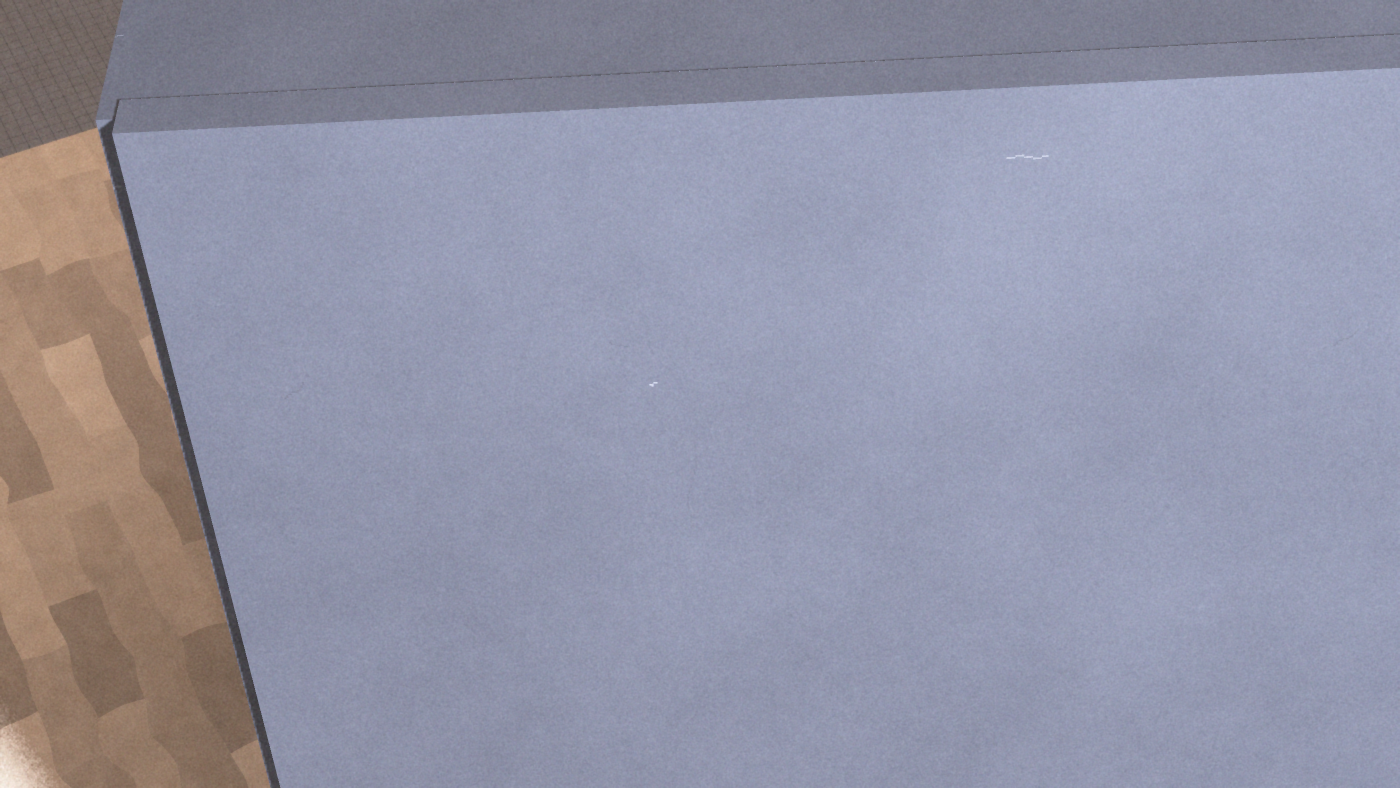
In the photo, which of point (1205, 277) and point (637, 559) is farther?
point (637, 559)

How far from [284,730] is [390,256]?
13.4 cm

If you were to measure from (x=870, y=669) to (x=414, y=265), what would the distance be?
0.464 feet

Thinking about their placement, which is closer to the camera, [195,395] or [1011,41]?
[1011,41]

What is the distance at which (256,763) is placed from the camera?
0.841m

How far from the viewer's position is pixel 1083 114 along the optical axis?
1.337 feet

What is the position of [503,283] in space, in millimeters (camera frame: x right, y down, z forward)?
(-34, -19, 429)

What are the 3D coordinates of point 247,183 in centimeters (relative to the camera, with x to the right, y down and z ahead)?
(-7.6, -3.5, 41.1)

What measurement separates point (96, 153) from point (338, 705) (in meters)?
0.636

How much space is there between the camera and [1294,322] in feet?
1.451

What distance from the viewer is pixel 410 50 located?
0.418 meters

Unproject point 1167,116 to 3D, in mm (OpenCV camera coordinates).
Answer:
(78, -46, 408)

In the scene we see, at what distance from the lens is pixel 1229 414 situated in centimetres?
45.8

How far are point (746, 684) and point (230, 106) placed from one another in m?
0.172

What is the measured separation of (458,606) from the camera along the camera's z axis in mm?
488

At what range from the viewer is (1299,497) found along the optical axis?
0.474 meters

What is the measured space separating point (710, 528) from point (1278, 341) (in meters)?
0.113

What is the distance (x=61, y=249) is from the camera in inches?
41.05

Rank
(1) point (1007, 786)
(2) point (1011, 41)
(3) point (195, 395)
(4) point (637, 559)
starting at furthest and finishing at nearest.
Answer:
1. (1) point (1007, 786)
2. (4) point (637, 559)
3. (3) point (195, 395)
4. (2) point (1011, 41)

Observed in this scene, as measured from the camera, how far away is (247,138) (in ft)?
1.328

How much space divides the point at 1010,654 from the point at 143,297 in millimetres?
191

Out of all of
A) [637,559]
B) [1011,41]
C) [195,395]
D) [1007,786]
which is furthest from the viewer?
[1007,786]
